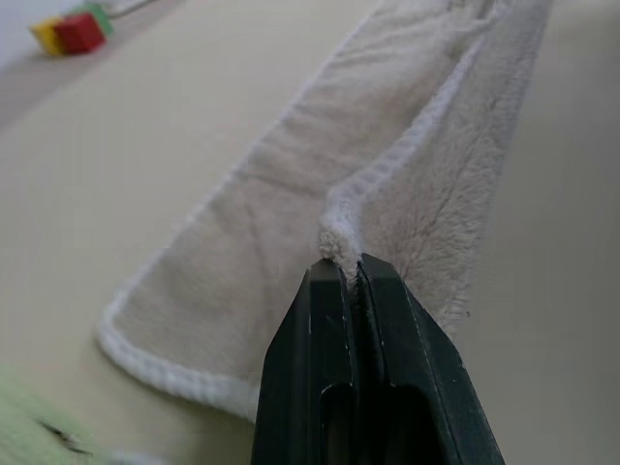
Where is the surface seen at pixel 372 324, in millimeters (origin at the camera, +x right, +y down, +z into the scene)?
(11, 16, 67)

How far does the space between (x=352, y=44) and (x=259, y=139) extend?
0.152 metres

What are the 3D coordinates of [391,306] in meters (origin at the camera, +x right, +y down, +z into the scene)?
(0.015, 0.013, 0.070)

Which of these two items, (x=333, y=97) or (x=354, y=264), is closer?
(x=354, y=264)

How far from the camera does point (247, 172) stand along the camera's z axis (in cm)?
23.2

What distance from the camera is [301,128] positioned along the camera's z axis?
0.834ft

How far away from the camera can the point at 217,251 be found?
0.612 feet

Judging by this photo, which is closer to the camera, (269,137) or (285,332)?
(285,332)

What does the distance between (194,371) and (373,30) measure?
335mm

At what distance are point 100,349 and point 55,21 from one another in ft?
1.791

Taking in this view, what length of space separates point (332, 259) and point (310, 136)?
0.172 metres

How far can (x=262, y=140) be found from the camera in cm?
25.6

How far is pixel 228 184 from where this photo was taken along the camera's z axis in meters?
0.229

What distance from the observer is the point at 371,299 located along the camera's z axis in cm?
7.2

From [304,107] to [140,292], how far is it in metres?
0.171

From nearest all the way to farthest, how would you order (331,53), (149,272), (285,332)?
1. (285,332)
2. (149,272)
3. (331,53)

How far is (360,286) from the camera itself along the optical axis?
7.8cm

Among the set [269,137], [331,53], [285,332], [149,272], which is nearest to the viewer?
[285,332]

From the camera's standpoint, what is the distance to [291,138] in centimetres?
24.8

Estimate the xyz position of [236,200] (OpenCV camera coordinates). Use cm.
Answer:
(-4.1, -2.0, 21.5)

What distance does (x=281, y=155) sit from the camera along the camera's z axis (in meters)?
0.237

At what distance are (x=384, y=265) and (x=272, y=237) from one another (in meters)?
0.107
